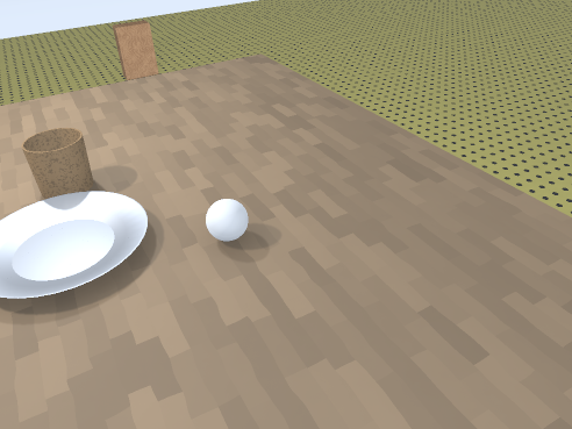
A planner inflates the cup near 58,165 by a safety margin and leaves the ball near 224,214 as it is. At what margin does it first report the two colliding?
About 24.9 centimetres
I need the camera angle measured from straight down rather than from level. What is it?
About 55°
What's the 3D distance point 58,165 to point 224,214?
About 29.5 centimetres
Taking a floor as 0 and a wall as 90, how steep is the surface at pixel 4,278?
About 21°
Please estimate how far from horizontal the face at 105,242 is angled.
About 0°
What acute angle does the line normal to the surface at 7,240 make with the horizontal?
About 68°
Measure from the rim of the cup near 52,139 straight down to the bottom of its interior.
About 7.9 centimetres
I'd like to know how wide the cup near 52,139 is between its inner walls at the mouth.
About 8.3 centimetres
